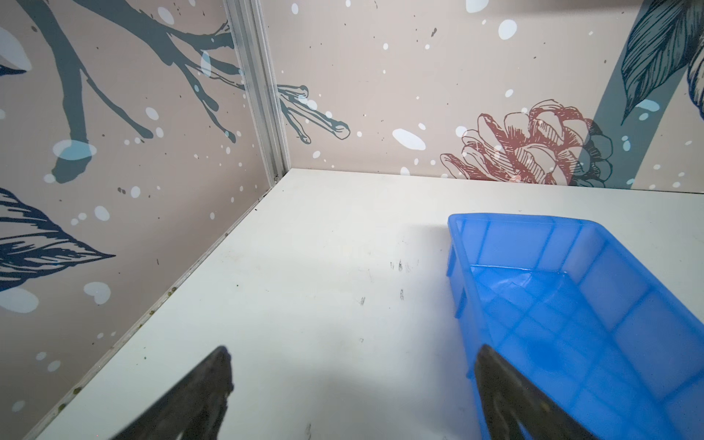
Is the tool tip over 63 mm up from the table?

yes

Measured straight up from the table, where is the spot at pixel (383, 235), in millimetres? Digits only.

0

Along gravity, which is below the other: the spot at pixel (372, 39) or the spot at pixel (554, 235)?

spot at pixel (554, 235)

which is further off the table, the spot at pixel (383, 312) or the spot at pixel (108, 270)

spot at pixel (108, 270)

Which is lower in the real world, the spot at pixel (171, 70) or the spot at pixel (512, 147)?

spot at pixel (512, 147)

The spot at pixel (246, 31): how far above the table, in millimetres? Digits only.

219

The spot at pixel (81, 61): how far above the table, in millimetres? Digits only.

200

